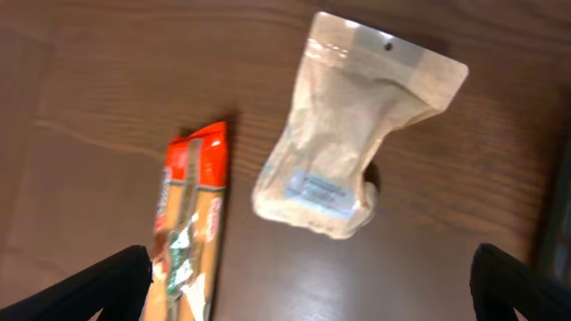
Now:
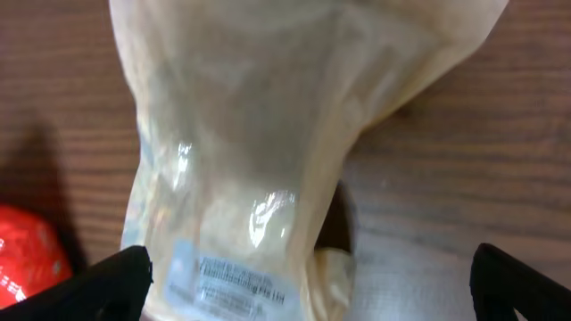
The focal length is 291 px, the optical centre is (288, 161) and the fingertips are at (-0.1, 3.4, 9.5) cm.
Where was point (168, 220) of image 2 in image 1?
[293, 160]
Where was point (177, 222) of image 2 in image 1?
[298, 161]
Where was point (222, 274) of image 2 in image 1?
[318, 183]
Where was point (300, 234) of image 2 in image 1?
[357, 170]
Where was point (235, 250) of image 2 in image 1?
[326, 174]
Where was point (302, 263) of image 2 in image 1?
[356, 180]
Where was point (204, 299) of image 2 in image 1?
[306, 193]
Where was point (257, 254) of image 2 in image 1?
[336, 177]
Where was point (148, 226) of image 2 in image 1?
[281, 163]
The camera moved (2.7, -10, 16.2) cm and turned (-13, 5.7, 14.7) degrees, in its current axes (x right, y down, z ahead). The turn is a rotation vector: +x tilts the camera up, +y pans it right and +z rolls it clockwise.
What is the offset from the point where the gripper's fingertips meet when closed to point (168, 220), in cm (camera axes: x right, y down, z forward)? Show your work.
In image 1: (293, 160)
Lens distortion: small
Corrected for the turn = (293, 160) rotated by (13, -5.7, -14.7) degrees = (255, 96)
Disparity in y = 96 - 220 = -124 px
Pixels from centre = 96 - 161 = -65 px
Depth = (focal length * move down - pixels from centre * move ahead) / disparity = (291 * (-10) - (-65) * 16.2) / (-124) = (-2910 - (-1053)) / (-124) = -1857 / (-124) = 15.0 cm
Right of the camera = (x - centre x) * depth / focal length = (168 - 288) * 15.0 / 291 = -6.2 cm
Down from the camera = (y - centre y) * depth / focal length = (220 - 161) * 15.0 / 291 = 3.0 cm
From the fingertips = (right, down, depth) - fingertips = (-6.2, 3.0, 15.0) - (-0.1, 3.4, 9.5) = (-6.1, -0.4, 5.5) cm
If I closed now, would that point be between the fingertips? no
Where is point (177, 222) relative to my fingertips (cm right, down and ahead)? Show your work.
In image 1: (298, 161)
Lens distortion: small
Corrected for the turn = (298, 161) rotated by (13, -5.7, -14.7) degrees = (260, 96)
Disparity in y = 96 - 222 = -126 px
Pixels from centre = 96 - 161 = -65 px
Depth = (focal length * move down - pixels from centre * move ahead) / disparity = (291 * (-10) - (-65) * 16.2) / (-126) = (-2910 - (-1053)) / (-126) = -1857 / (-126) = 14.7 cm
Right of the camera = (x - centre x) * depth / focal length = (177 - 288) * 14.7 / 291 = -5.6 cm
Down from the camera = (y - centre y) * depth / focal length = (222 - 161) * 14.7 / 291 = 3.1 cm
From the fingertips = (right, down, depth) - fingertips = (-5.6, 3.1, 14.7) - (-0.1, 3.4, 9.5) = (-5.5, -0.3, 5.2) cm
If I closed now, would that point be between the fingertips? no
